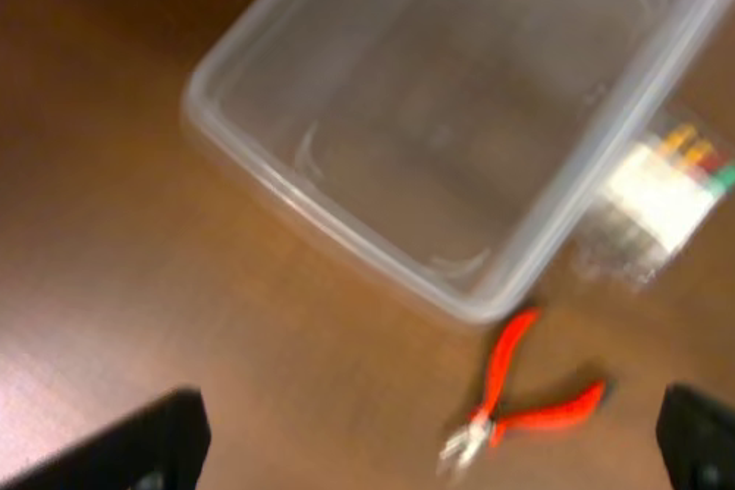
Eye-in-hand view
[request] need to line up on the container at pixel [430, 104], how much each way
Use centimetres. Digits only. Use signs: + is right and up.
[reply] (-0.5, 1.2)
[request] quick check: the pliers at pixel [486, 427] left or right of the tool tip
[reply] right
[request] At what distance from the camera does the container at pixel [430, 104] appear? Use centimetres. Digits only.
[reply] 33.8
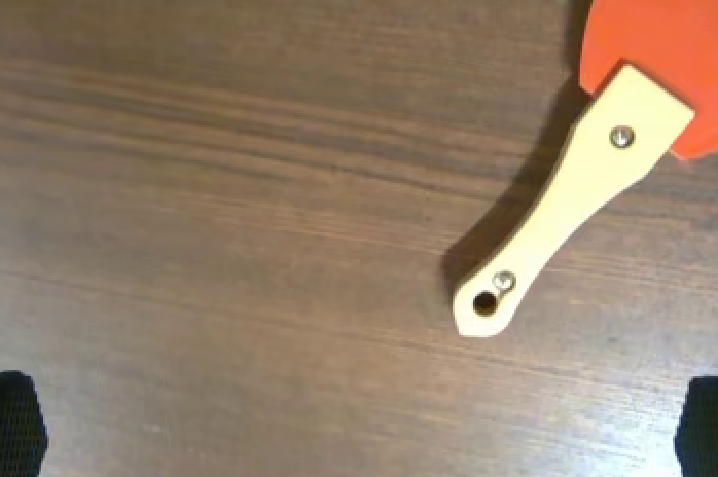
[request] quick check: the red scraper at pixel [704, 60] left or right of the tool tip
[reply] right
[request] At what distance from the camera does the red scraper at pixel [704, 60] appear? Use centimetres. Digits only.
[reply] 26.4
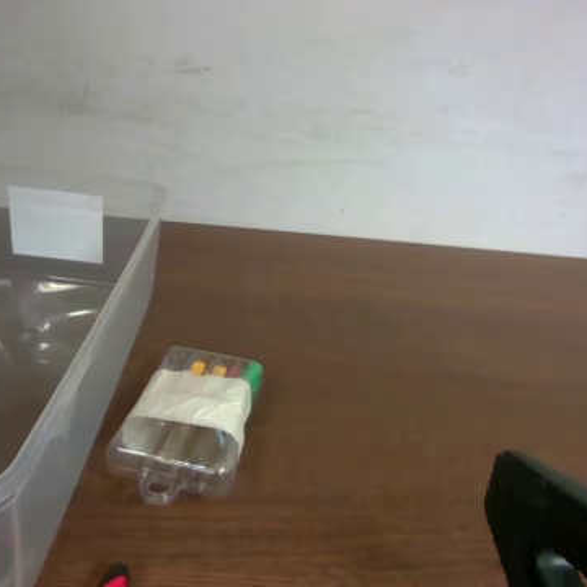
[request] quick check: the container at pixel [176, 445] left or right of the tool tip
[reply] left
[request] At what distance from the camera does the container at pixel [176, 445] appear? Use centimetres. Digits only.
[reply] 31.9
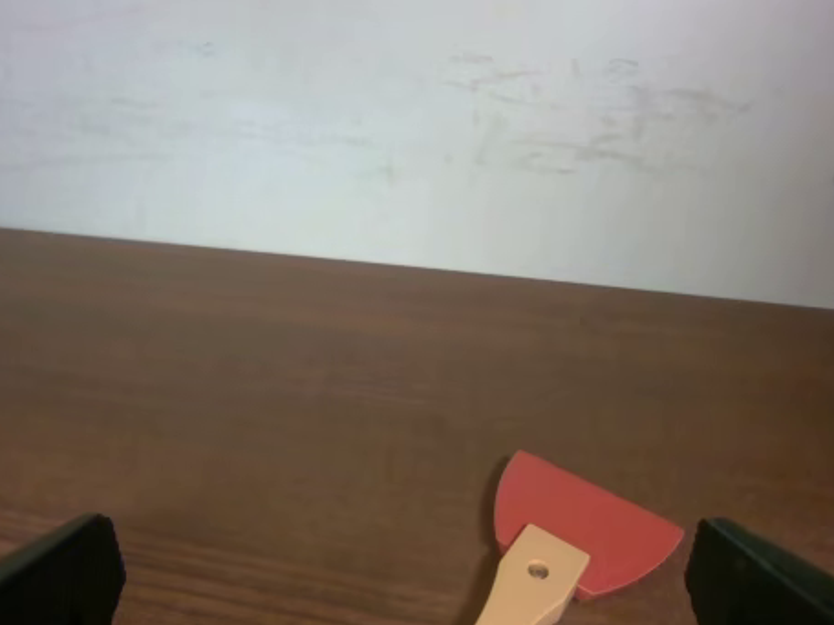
[request] quick check: the red scraper at pixel [584, 541] left or right of the tool tip
[reply] right
[request] At what distance from the camera does the tan wooden handle at pixel [544, 563] appear? Use centimetres. Digits only.
[reply] 28.6
